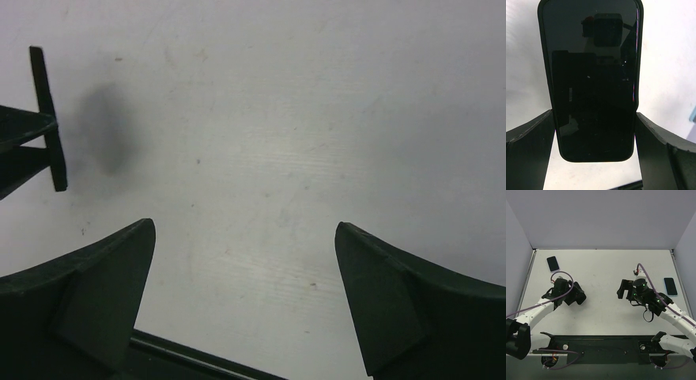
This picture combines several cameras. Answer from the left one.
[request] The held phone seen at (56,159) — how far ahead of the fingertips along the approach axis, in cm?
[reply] 14.1 cm
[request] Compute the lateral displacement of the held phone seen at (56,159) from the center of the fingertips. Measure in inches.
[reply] Left: 7.6 in
